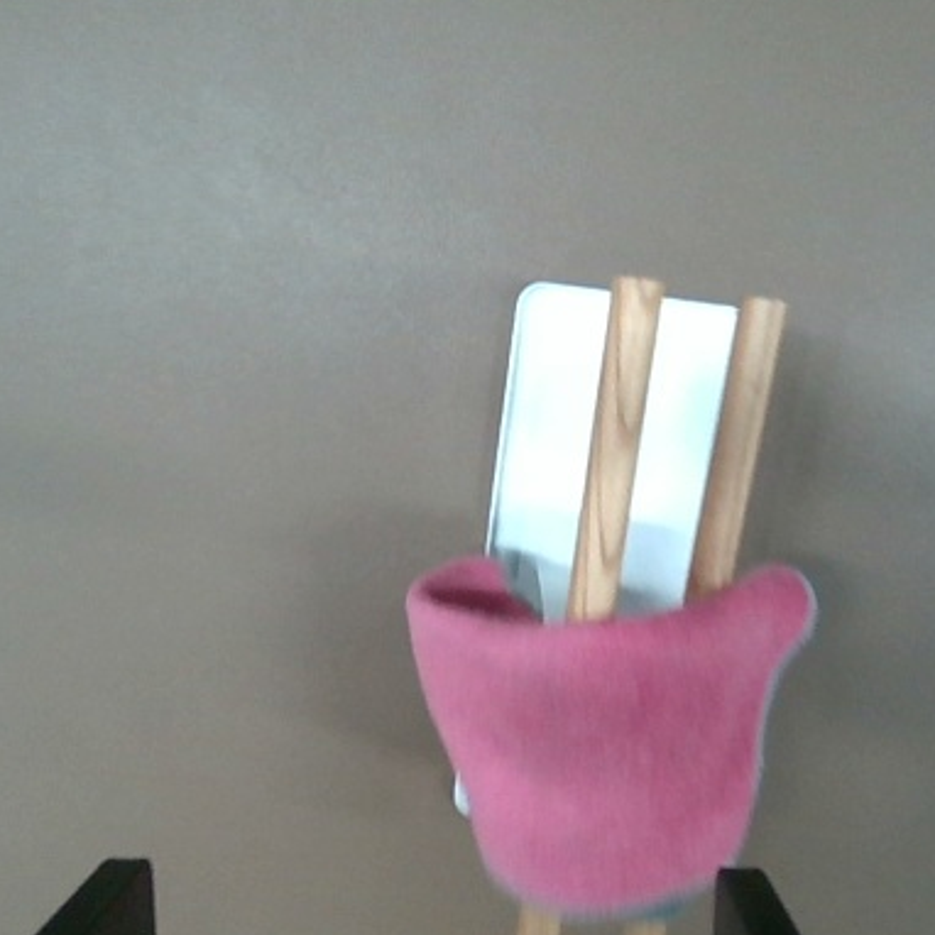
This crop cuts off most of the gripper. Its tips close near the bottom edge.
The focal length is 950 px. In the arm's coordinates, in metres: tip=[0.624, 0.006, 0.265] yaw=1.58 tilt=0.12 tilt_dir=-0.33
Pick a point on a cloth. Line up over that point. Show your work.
Cloth: at (613, 747)
Spot straight below the gripper: (483, 663)
Offset right in the image ~ 0.041 m
Offset up in the image ~ -0.026 m
Image right, in the arm's axes = (cos(yaw), sin(yaw)) = (cos(1.58), sin(1.58)) = (-0.009, 1.000)
Image up, in the arm's axes = (-sin(yaw), cos(yaw)) = (-1.000, -0.009)
Move = offset right * image right + offset up * image up = 0.041 * (-0.009, 1.000) + (-0.026) * (-1.000, -0.009) = (0.026, 0.041) m
Target = tip + move = (0.624, 0.006) + (0.026, 0.041) = (0.650, 0.047) m
Distance to move = sqrt(0.026**2 + 0.041**2) = 0.049 m
Lined up before the move (within 0.02 m)? 0.049 >= 0.02, so no
